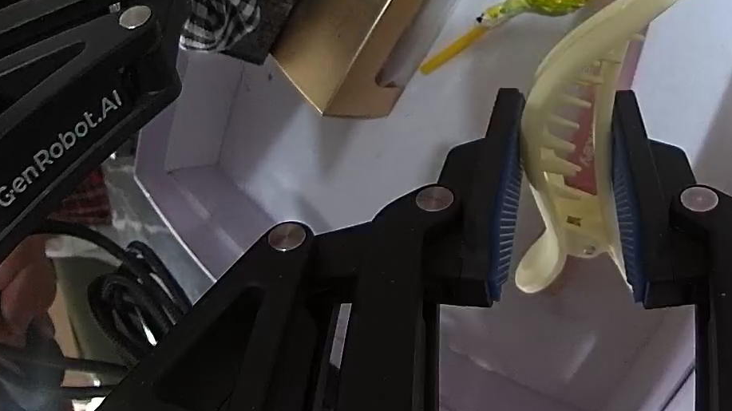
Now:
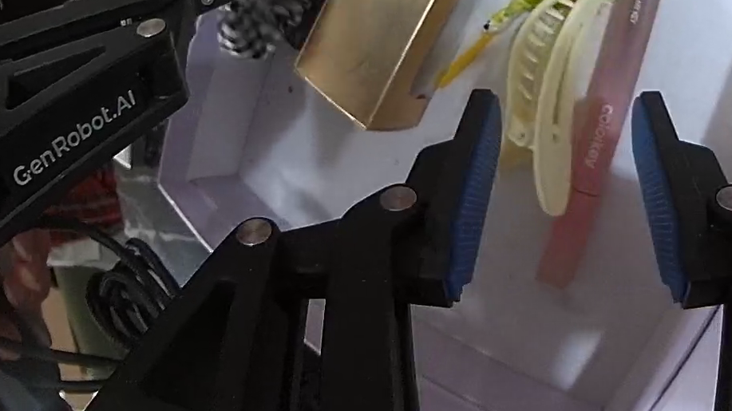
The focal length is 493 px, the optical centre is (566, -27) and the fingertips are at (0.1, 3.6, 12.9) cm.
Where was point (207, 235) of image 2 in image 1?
[185, 235]
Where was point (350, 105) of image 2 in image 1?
[319, 93]
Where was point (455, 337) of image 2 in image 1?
[452, 348]
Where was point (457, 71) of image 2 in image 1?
[441, 61]
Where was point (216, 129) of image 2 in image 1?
[194, 123]
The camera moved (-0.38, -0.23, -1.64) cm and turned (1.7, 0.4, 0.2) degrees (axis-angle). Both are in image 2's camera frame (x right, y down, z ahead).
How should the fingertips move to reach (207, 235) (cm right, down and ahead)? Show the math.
Match in image 1: (185, 235)
Lens distortion: too large to triangulate
Estimated depth ≈ 14.5 cm
Right of the camera ≈ -15.2 cm
Down from the camera ≈ 11.1 cm
Offset = (right, down, depth) − fingertips = (-15.2, 11.1, 14.5) − (0.1, 3.6, 12.9) = (-15.3, 7.5, 1.6) cm
If I closed now, would that point be between the fingertips? no
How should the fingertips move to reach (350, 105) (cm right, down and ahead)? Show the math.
Match in image 1: (319, 93)
Lens distortion: too large to triangulate
Estimated depth ≈ 15.8 cm
Right of the camera ≈ -7.6 cm
Down from the camera ≈ 4.7 cm
Offset = (right, down, depth) − fingertips = (-7.6, 4.7, 15.8) − (0.1, 3.6, 12.9) = (-7.7, 1.1, 2.9) cm
If I closed now, would that point be between the fingertips? no
